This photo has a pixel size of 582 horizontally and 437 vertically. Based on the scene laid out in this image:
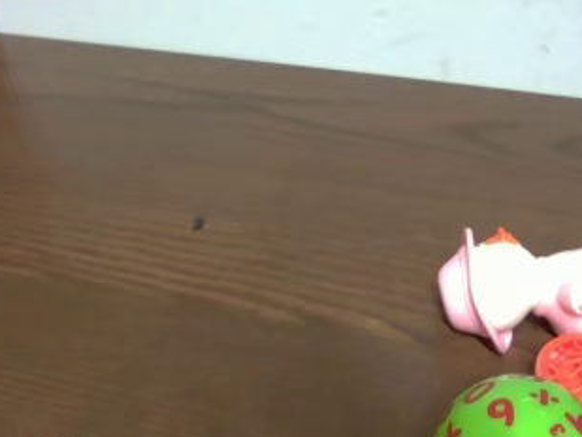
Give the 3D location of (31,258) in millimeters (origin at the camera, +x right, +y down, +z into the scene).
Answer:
(-156, 26, 393)

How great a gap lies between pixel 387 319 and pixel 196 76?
376 millimetres

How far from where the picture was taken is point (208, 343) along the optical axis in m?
0.33

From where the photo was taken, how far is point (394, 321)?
33.2 cm

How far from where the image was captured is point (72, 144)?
0.51 metres

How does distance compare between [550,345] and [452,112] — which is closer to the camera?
[550,345]

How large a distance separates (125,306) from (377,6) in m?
0.38

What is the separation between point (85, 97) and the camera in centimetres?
58.9

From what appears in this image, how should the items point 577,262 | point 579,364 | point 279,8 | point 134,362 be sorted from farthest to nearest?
point 279,8, point 134,362, point 577,262, point 579,364

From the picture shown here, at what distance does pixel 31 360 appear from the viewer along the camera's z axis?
0.32 meters

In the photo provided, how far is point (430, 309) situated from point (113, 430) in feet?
0.57

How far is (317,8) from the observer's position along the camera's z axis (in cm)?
60.1

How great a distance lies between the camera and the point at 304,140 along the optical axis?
50.9cm

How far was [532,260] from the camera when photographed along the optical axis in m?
0.30

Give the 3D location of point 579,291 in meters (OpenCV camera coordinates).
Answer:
(0.141, 0.035, 0.282)

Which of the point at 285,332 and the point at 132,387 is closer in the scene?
the point at 132,387

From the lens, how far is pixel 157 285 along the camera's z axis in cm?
36.6

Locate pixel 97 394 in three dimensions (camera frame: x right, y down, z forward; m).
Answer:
(-0.092, 0.085, 0.302)

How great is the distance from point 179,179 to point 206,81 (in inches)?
7.11

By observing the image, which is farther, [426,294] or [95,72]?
[95,72]

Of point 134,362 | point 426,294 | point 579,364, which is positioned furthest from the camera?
point 426,294

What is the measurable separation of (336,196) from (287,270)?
0.09 metres

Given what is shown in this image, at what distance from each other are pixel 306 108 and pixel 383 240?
0.20 metres
